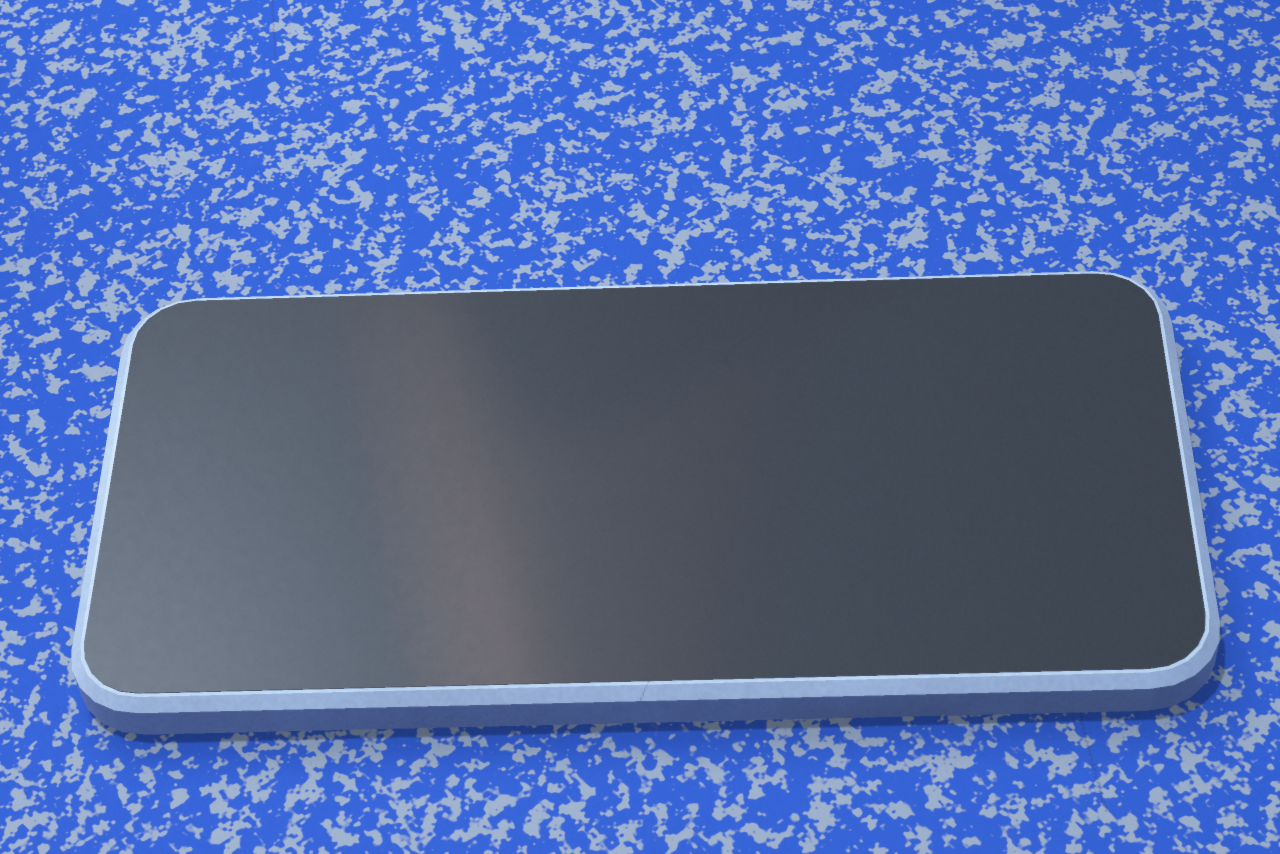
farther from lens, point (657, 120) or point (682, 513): point (657, 120)
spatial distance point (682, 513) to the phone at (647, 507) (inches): 0.2
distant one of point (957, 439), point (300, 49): point (300, 49)
